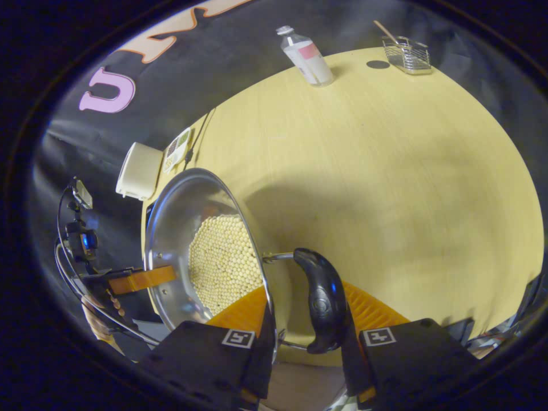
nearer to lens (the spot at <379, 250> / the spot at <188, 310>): spot at <379, 250>
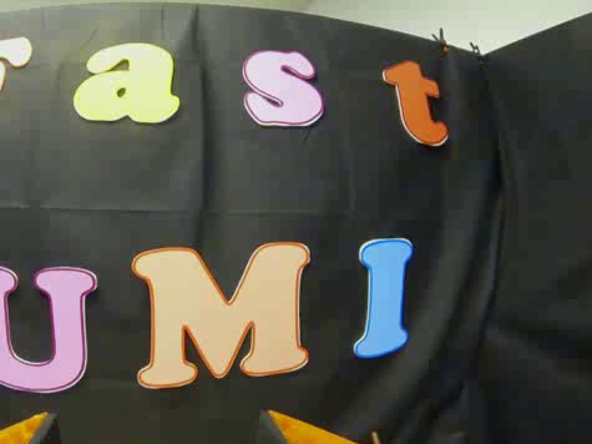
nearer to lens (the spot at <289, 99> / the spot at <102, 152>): spot at <102, 152>
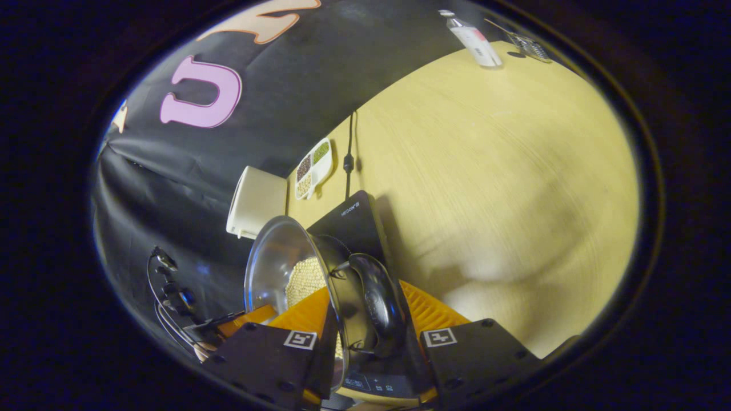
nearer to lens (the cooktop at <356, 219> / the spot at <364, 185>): cooktop at <356, 219>
